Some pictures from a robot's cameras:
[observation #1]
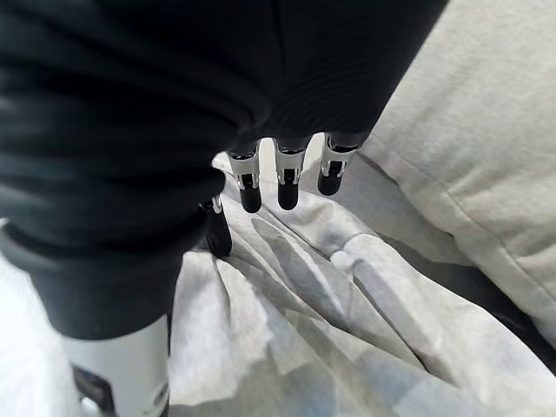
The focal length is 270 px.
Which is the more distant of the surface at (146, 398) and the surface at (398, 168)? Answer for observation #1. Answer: the surface at (398, 168)
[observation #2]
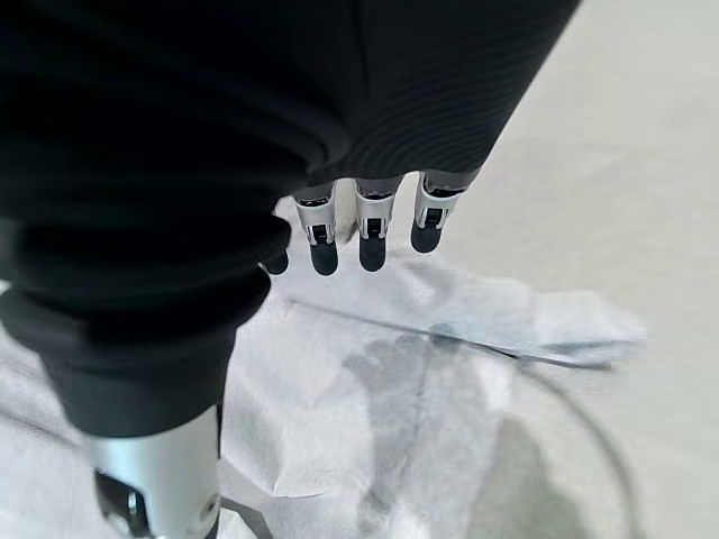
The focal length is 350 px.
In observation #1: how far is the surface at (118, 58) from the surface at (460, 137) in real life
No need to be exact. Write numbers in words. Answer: twenty-one centimetres
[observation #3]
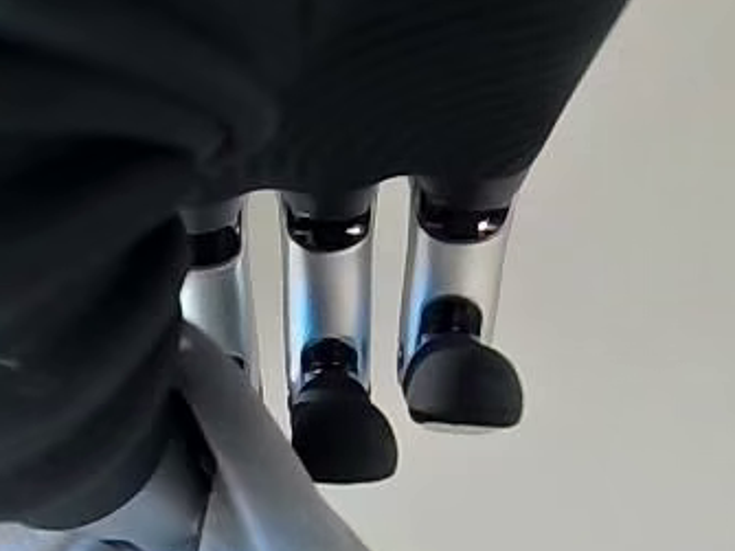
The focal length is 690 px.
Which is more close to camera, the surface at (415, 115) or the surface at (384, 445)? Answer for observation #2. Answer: the surface at (415, 115)
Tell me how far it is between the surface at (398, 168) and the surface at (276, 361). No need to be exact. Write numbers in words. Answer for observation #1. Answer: eighteen centimetres
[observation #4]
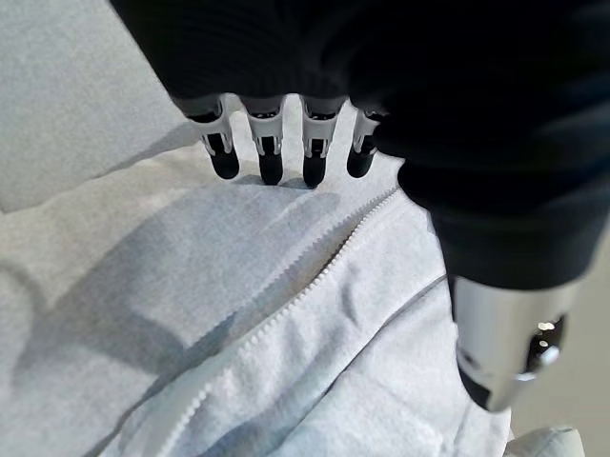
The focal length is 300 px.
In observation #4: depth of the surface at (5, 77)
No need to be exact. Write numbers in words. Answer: twenty-four centimetres
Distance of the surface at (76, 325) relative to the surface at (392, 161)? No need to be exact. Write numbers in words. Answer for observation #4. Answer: twenty-three centimetres
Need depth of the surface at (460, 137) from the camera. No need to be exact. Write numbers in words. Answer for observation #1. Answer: nineteen centimetres
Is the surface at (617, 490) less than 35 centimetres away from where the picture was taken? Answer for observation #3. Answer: nope
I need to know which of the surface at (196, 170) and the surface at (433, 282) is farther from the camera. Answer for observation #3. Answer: the surface at (433, 282)
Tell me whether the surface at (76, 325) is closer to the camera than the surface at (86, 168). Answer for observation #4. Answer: yep
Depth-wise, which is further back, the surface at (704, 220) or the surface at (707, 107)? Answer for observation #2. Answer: the surface at (707, 107)
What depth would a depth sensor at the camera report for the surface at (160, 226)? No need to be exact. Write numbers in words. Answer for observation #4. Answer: eighteen centimetres
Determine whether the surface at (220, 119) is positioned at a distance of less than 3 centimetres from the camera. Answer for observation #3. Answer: nope
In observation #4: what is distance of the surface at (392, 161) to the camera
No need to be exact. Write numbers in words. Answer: twenty-three centimetres
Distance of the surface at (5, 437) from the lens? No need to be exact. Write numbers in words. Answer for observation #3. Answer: six centimetres
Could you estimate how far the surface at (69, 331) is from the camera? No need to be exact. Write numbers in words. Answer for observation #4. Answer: sixteen centimetres
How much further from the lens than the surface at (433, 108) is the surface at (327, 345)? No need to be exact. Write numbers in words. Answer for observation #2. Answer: twenty-two centimetres
